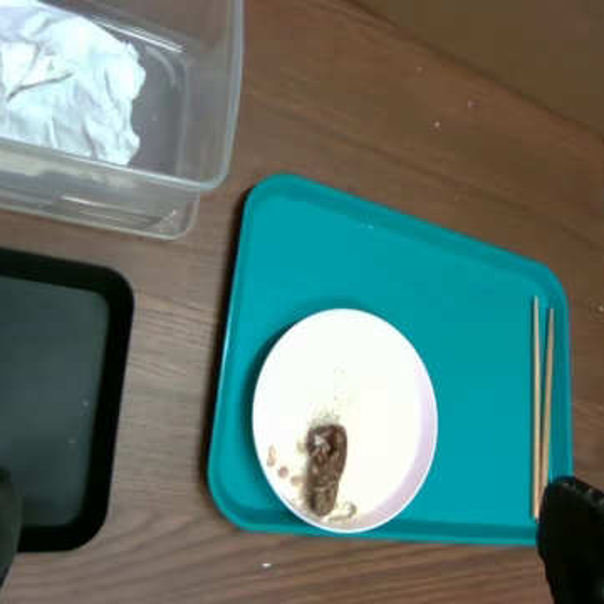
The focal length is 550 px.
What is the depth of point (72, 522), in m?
0.370
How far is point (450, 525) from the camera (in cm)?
51.3
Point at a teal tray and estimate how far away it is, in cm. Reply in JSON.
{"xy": [334, 252], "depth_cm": 51.3}
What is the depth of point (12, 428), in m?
0.366
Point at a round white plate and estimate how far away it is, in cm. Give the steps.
Location: (341, 366)
Opposite edges: (345, 309), (345, 532)
Size in the image = 532 - 309 = 223 px
Real size ≈ 18.7 cm
Depth = focal length × real size / size in the image = 550 × 18.7 / 223 = 46.1 cm
